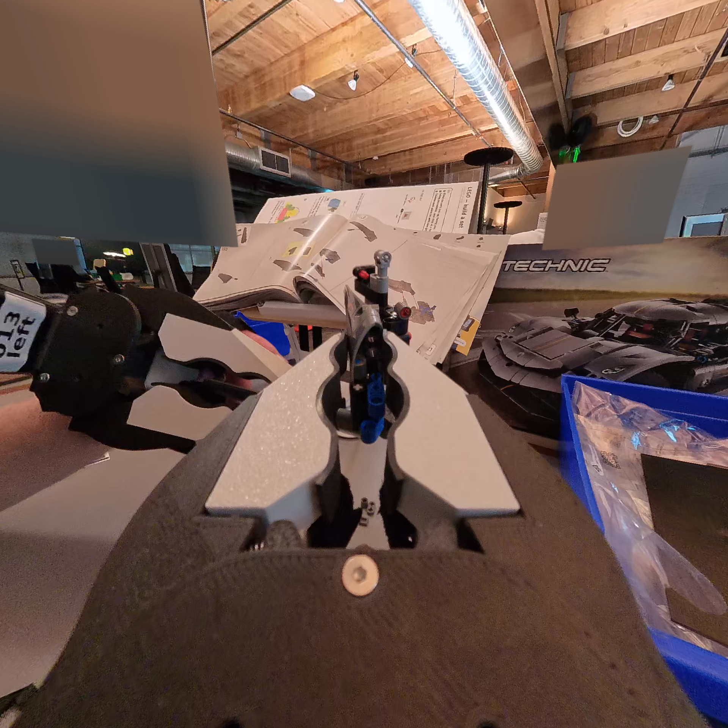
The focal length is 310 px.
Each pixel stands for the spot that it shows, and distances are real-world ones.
The distance of the spot at pixel (428,427) from the spot at pixel (159,374) is about one hundred seventy-nine millimetres.
The distance of the spot at pixel (472,7) from the spot at pixel (403,519) is about three thousand nine hundred seventy-four millimetres.
The distance of the spot at pixel (471,215) from the spot at pixel (56,570) is about six hundred twenty-two millimetres.
As far as I can tell, the spot at pixel (183,435) is one hundred sixty-six millimetres from the camera.
The depth of the spot at pixel (428,427) is eighty-three millimetres.
